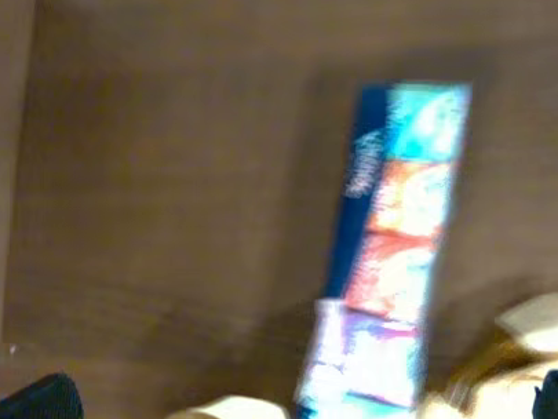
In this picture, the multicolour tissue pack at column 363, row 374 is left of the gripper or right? right
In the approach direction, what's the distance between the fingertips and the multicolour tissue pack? approx. 5.9 inches
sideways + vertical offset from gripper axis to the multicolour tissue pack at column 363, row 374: right 1.1 inches, down 5.2 inches
